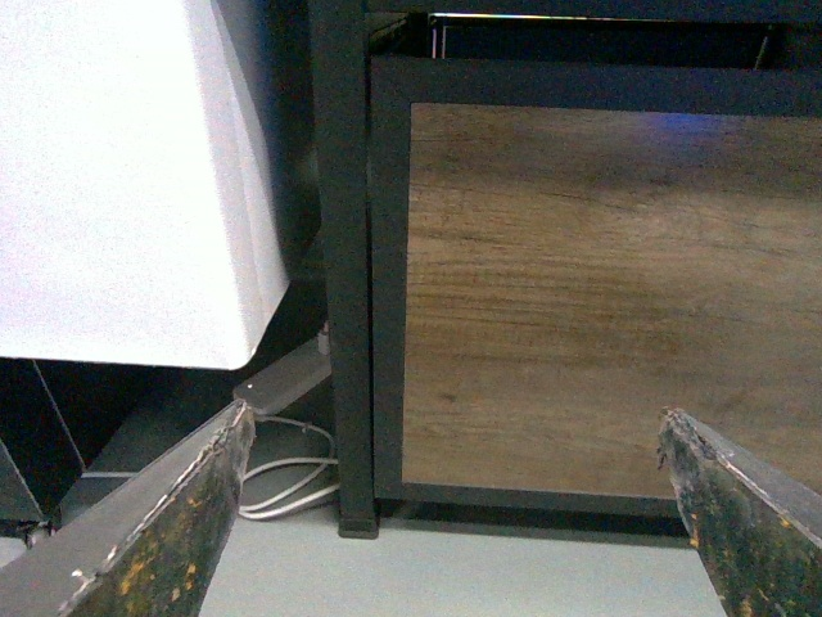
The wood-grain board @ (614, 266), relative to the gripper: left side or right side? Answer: right
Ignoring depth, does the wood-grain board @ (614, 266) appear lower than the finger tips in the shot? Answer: no
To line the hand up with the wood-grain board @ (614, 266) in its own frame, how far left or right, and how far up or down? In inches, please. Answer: right 5.9 in, then down 3.8 in
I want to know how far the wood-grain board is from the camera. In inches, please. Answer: approx. 15.6 in
